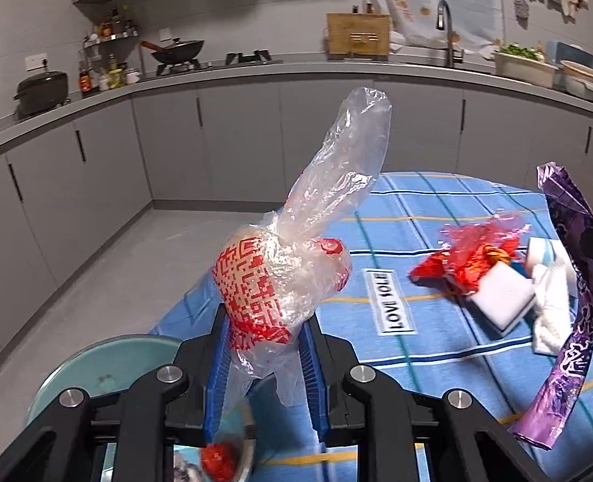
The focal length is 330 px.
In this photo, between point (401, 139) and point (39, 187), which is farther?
point (401, 139)

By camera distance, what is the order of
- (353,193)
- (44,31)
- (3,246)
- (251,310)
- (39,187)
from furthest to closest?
(44,31), (39,187), (3,246), (353,193), (251,310)

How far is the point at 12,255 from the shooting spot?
33.92 inches

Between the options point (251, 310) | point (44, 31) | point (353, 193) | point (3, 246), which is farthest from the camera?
point (44, 31)

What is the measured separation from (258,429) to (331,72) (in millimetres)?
1402

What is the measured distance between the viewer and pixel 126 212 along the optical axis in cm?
158.4

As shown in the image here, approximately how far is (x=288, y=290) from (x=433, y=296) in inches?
10.44

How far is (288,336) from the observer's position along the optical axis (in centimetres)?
10.4

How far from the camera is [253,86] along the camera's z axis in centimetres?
137.9

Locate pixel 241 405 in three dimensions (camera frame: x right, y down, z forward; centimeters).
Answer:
(-4.1, 13.4, 23.7)

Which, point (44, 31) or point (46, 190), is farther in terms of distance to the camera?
point (44, 31)

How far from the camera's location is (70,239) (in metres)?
1.183

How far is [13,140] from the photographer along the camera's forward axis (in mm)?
806

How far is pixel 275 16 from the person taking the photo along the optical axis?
1.628 metres

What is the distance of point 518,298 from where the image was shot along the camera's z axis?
256 mm

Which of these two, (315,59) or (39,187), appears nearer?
(39,187)

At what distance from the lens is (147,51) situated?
182.6 centimetres

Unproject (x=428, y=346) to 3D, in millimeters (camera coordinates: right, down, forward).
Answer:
(121, 95, 267)

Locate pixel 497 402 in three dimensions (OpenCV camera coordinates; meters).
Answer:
(0.169, 0.132, 0.206)

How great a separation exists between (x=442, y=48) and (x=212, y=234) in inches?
68.23

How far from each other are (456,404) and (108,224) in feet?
5.567

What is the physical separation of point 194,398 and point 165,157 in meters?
1.797

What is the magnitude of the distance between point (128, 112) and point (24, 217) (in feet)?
2.791
